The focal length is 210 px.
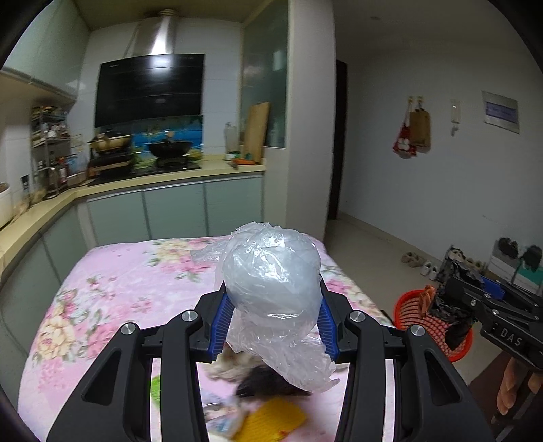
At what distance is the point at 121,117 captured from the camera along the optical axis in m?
1.066

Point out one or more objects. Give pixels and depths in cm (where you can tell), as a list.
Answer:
- desk (136, 282): 35.5 cm
- clear plastic bag (272, 282)

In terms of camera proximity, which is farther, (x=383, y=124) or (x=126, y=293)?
(x=383, y=124)

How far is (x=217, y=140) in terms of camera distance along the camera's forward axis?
5.266 feet

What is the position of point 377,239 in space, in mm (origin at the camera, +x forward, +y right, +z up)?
(2092, 1176, -156)

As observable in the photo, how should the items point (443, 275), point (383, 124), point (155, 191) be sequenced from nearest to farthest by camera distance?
point (155, 191) → point (443, 275) → point (383, 124)

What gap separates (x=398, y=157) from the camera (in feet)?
5.761

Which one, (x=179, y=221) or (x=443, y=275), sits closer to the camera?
(x=179, y=221)

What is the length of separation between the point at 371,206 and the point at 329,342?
2.430 m

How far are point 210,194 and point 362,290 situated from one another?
1.216 m

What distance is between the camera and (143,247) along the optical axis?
46.3 centimetres

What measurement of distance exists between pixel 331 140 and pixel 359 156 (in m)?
1.293

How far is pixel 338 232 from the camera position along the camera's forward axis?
88.77 inches

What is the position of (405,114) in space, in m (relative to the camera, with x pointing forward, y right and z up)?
(1.525, 1.322, 1.091)

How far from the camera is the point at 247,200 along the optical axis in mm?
1325

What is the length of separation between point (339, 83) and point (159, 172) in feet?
7.166

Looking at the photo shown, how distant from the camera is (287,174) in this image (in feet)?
3.586

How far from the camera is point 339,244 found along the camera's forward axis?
198.1cm
